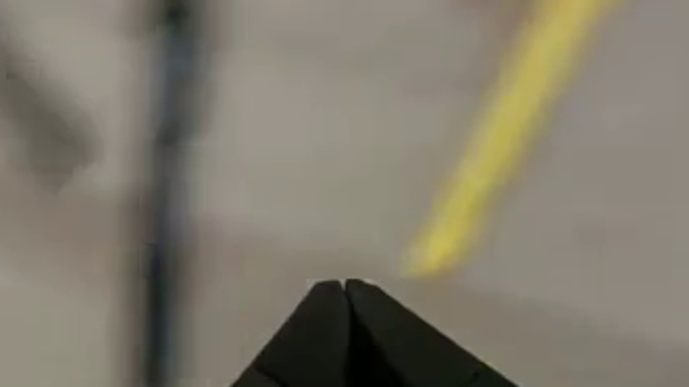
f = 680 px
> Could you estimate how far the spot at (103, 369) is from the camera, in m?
0.18 m
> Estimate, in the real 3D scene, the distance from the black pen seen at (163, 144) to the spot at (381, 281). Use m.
0.07 m
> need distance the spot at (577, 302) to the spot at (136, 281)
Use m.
0.11 m
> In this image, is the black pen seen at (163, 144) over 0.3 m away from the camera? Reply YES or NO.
NO
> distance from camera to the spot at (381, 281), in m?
0.18 m
